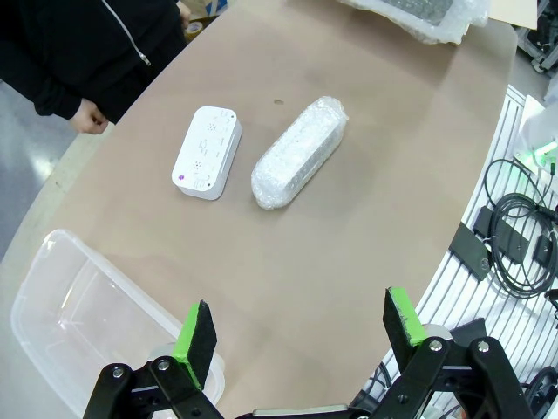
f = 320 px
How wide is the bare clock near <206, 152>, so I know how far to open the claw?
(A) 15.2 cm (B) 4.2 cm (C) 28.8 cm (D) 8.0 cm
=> (D) 8.0 cm
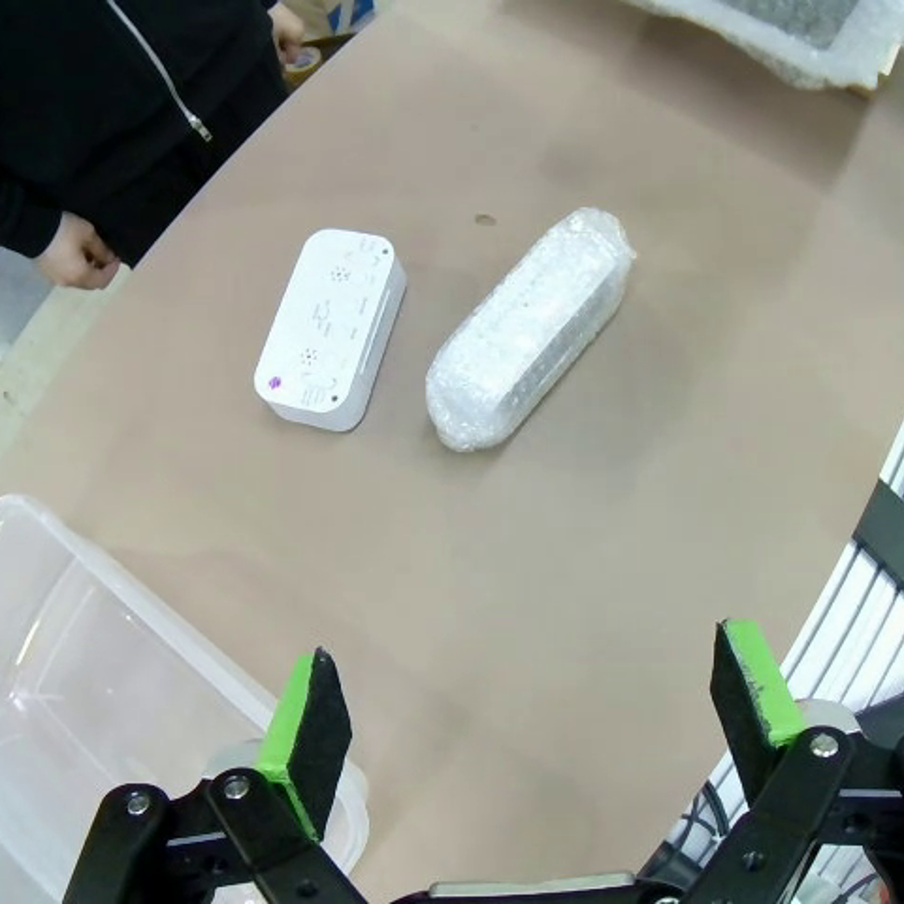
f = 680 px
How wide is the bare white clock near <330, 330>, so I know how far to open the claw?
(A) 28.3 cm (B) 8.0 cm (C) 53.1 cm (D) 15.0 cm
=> (B) 8.0 cm
